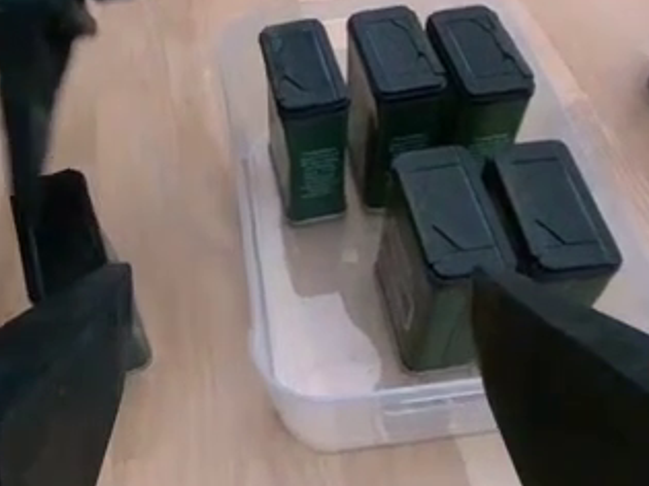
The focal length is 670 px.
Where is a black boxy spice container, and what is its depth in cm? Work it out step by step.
Location: (489, 75)
Endpoints: (450, 85), (531, 73)
Span in pixels = sqrt((531 - 450)**2 + (85 - 73)**2) = 82 px
True span ~ 3.4 cm
Distance = focal length * true span / span in pixels = 670 * 3.4 / 82 = 27.8 cm
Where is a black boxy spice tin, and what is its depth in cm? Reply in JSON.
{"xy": [571, 260], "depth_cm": 22.0}
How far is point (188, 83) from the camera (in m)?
0.415
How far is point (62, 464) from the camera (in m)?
0.075
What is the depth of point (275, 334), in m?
0.307
